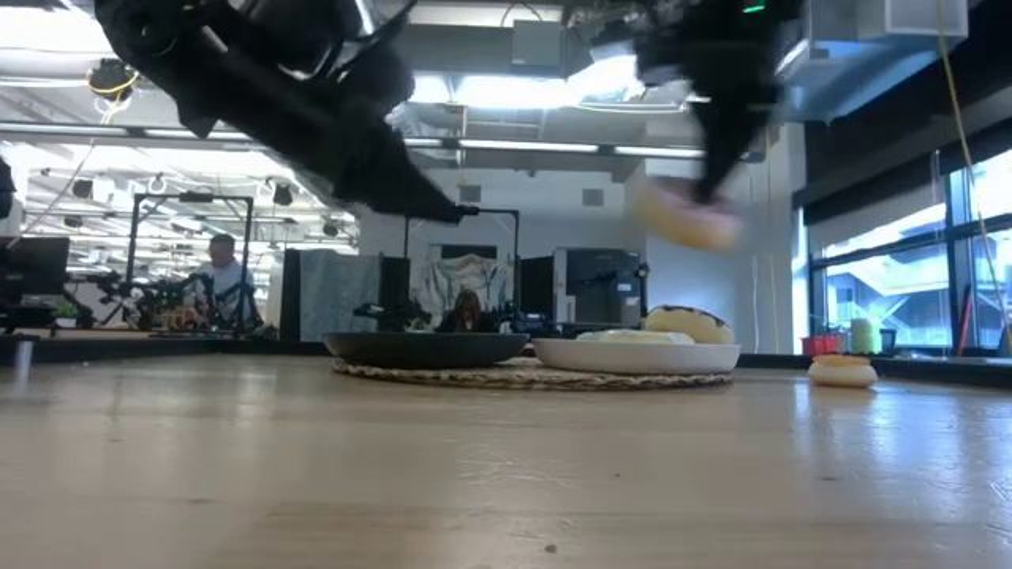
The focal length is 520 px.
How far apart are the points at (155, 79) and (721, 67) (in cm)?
39.7
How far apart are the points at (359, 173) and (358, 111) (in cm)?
5.3
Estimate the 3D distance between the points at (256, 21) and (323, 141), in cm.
13.6
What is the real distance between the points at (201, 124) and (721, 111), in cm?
38.3
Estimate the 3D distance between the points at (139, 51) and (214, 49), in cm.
5.1
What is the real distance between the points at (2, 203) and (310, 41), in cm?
27.8
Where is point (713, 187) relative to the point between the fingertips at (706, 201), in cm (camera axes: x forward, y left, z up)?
-1.2, -0.2, 0.9
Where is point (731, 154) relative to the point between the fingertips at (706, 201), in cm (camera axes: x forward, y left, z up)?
-2.6, -0.9, 3.1
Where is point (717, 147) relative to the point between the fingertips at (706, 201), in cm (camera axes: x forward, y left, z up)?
-2.2, 0.0, 3.7
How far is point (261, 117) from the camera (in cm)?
37.3
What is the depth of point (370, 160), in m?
0.359
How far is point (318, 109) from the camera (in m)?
0.378
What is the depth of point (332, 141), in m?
0.315
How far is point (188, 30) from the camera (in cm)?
36.4
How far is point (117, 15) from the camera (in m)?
0.358
